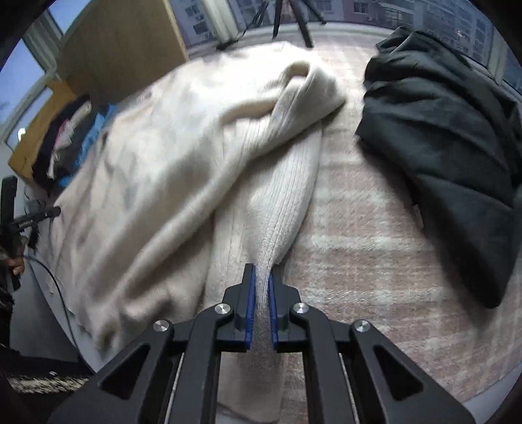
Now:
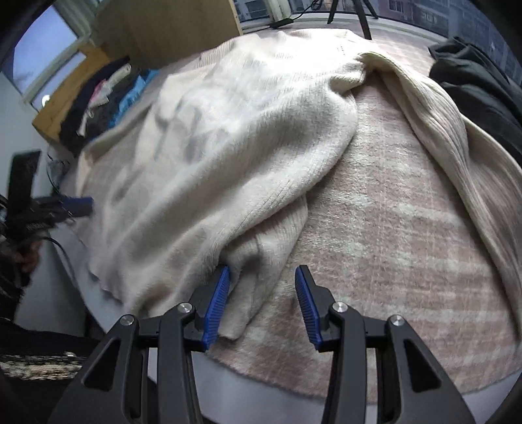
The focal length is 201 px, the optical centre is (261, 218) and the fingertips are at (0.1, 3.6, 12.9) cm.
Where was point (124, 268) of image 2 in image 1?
[88, 307]
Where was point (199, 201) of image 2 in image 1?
[132, 248]
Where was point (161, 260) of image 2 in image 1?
[111, 301]
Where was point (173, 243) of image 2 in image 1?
[117, 285]
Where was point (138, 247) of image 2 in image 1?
[95, 289]
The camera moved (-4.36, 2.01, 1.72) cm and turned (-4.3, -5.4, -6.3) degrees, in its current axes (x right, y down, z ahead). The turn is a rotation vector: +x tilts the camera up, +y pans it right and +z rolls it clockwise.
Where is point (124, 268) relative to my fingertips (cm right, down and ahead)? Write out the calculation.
Match in image 1: (88, 307)
Lens distortion: too large to triangulate
Estimated depth ≈ 15.1 cm
Right of the camera ≈ -12.8 cm
Down from the camera ≈ 4.7 cm
From the fingertips = (right, down, depth) - fingertips = (-12.8, 4.7, 15.1) - (0.1, 3.6, 12.9) = (-12.9, 1.1, 2.2) cm
Would closing now pinch that exact spot? no
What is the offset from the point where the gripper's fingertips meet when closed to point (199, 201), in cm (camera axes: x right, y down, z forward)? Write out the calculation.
Match in image 1: (132, 248)
Lens distortion: too large to triangulate
Estimated depth ≈ 14.4 cm
Right of the camera ≈ -4.6 cm
Down from the camera ≈ -1.3 cm
From the fingertips = (right, down, depth) - fingertips = (-4.6, -1.3, 14.4) - (0.1, 3.6, 12.9) = (-4.7, -4.9, 1.5) cm
Would closing now pinch that exact spot? no
